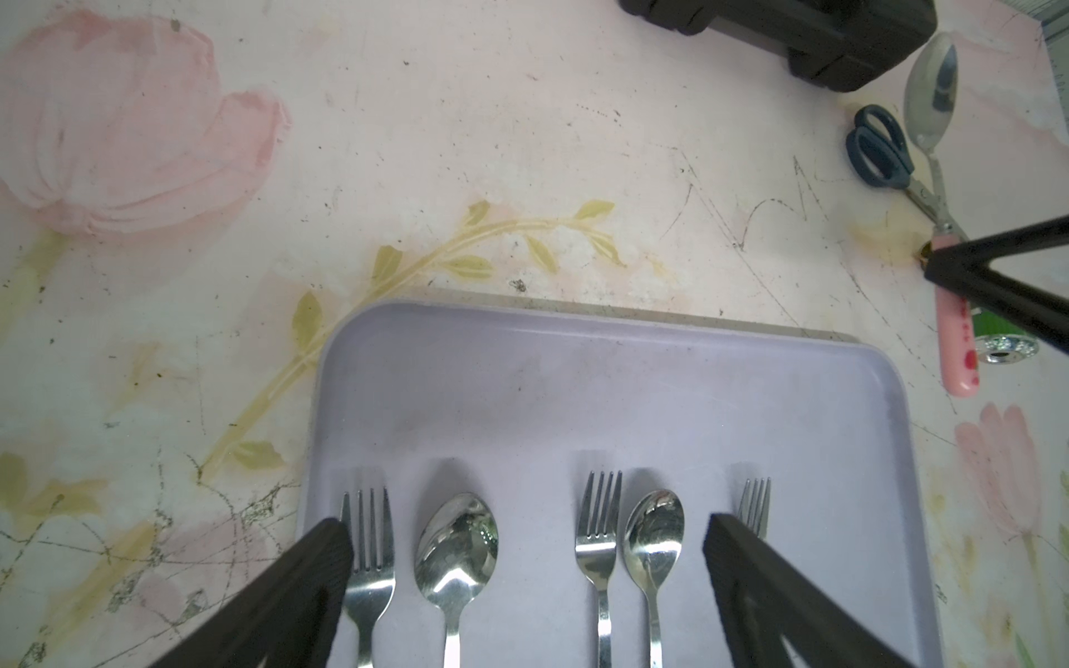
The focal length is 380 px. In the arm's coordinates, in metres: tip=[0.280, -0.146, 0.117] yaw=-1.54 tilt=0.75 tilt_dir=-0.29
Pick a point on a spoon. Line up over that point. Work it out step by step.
Spoon: at (458, 541)
Spot straight below the gripper: (472, 480)
Error right in the picture ≈ -0.008 m
Error up in the picture ≈ -0.021 m
Picture right, in the arm's axes = (cos(yaw), sin(yaw)) = (cos(-1.54), sin(-1.54)) = (0.031, -1.000)
Picture up, in the arm's axes = (-sin(yaw), cos(yaw)) = (1.000, 0.031)
Move = error right × picture right + error up × picture up = -0.008 × (0.031, -1.000) + (-0.021) × (1.000, 0.031) = (-0.021, 0.007) m
Goal = tip + move = (0.280, -0.146) + (-0.021, 0.007) = (0.259, -0.139) m
Length of the move = √((-0.021)² + 0.007²) = 0.022 m
Already lined up (within 0.02 m)? 0.022 ≥ 0.02, so no
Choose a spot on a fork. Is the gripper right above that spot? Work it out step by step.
Fork: at (596, 530)
Spot straight below the gripper: (472, 480)
Error right in the picture ≈ 0.068 m
Error up in the picture ≈ -0.026 m
Picture right, in the arm's axes = (cos(yaw), sin(yaw)) = (cos(-1.54), sin(-1.54)) = (0.031, -1.000)
Picture up, in the arm's axes = (-sin(yaw), cos(yaw)) = (1.000, 0.031)
Move = error right × picture right + error up × picture up = 0.068 × (0.031, -1.000) + (-0.026) × (1.000, 0.031) = (-0.024, -0.069) m
Goal = tip + move = (0.280, -0.146) + (-0.024, -0.069) = (0.256, -0.215) m
Length of the move = √((-0.024)² + (-0.069)²) = 0.073 m
Lined up (within 0.02 m)? 0.073 ≥ 0.02, so no
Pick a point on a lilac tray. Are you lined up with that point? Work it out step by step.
Lilac tray: at (491, 402)
Spot straight below the gripper: (472, 480)
Error right in the picture ≈ 0.009 m
Error up in the picture ≈ 0.037 m
Picture right, in the arm's axes = (cos(yaw), sin(yaw)) = (cos(-1.54), sin(-1.54)) = (0.031, -1.000)
Picture up, in the arm's axes = (-sin(yaw), cos(yaw)) = (1.000, 0.031)
Move = error right × picture right + error up × picture up = 0.009 × (0.031, -1.000) + 0.037 × (1.000, 0.031) = (0.037, -0.008) m
Goal = tip + move = (0.280, -0.146) + (0.037, -0.008) = (0.317, -0.154) m
Length of the move = √(0.037² + (-0.008)²) = 0.038 m
Lined up (within 0.02 m)? 0.038 ≥ 0.02, so no
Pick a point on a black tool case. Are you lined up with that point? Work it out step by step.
Black tool case: at (844, 40)
Spot straight below the gripper: (472, 480)
Error right in the picture ≈ 0.249 m
Error up in the picture ≈ 0.275 m
Picture right, in the arm's axes = (cos(yaw), sin(yaw)) = (cos(-1.54), sin(-1.54)) = (0.031, -1.000)
Picture up, in the arm's axes = (-sin(yaw), cos(yaw)) = (1.000, 0.031)
Move = error right × picture right + error up × picture up = 0.249 × (0.031, -1.000) + 0.275 × (1.000, 0.031) = (0.283, -0.240) m
Goal = tip + move = (0.280, -0.146) + (0.283, -0.240) = (0.563, -0.386) m
Length of the move = √(0.283² + (-0.240)²) = 0.371 m
Lined up (within 0.02 m)? 0.371 ≥ 0.02, so no
